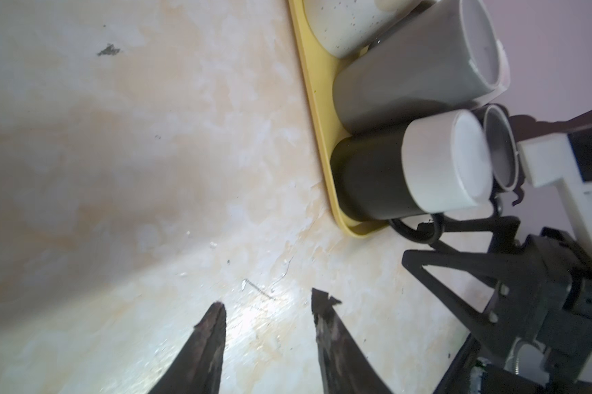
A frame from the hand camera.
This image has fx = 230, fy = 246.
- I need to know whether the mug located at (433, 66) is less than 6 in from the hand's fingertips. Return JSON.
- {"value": false}
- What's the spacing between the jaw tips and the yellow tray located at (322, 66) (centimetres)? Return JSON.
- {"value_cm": 23.8}
